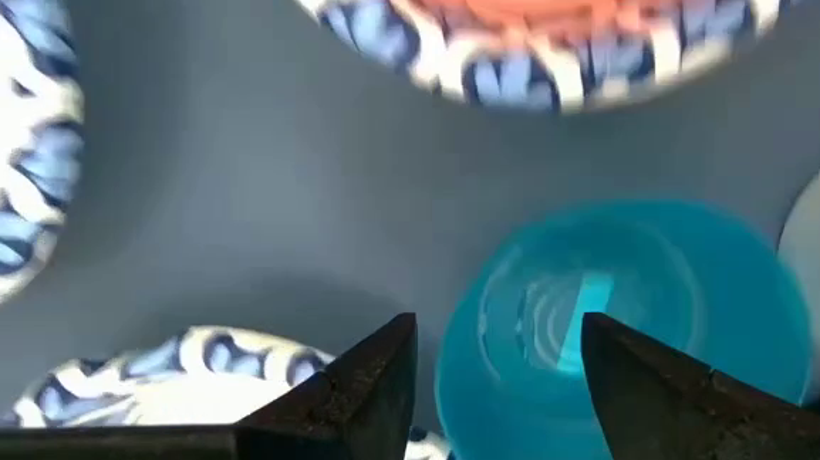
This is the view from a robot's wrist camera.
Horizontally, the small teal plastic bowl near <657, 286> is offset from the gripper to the right.
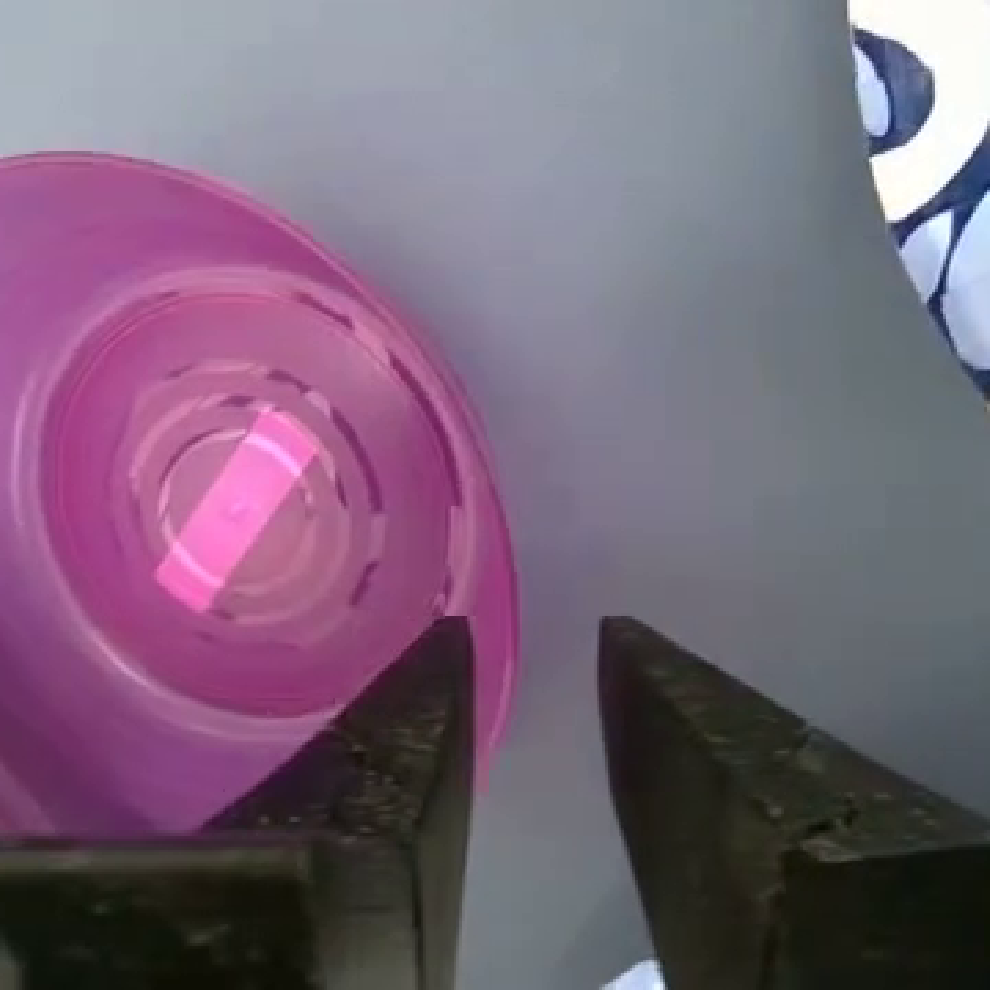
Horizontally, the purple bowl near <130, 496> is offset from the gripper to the left.
